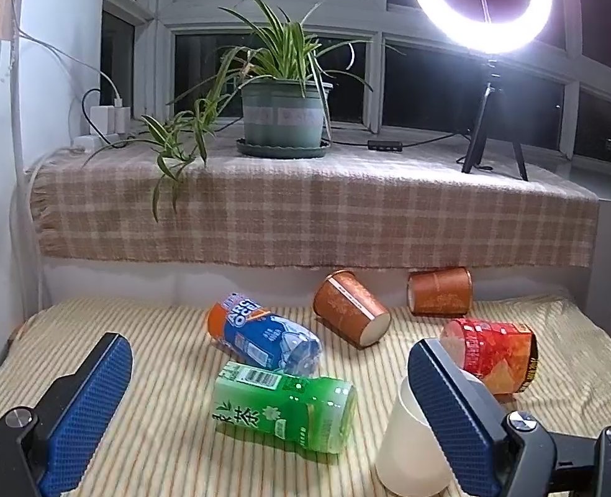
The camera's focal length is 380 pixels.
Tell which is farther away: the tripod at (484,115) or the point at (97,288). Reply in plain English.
That's the tripod at (484,115).
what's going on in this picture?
a gripper with two blue-padded fingers is facing some bottles and cups on a striped cloth, with a potted plant and a lit lamp on a ledge behind them.
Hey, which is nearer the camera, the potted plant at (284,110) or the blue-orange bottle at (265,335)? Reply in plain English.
The blue-orange bottle is the nearer one.
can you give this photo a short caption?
a gripper reaching toward scattered drinks and cups by a window at night.
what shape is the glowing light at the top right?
it's ring-shaped, though the top of it is cut off.
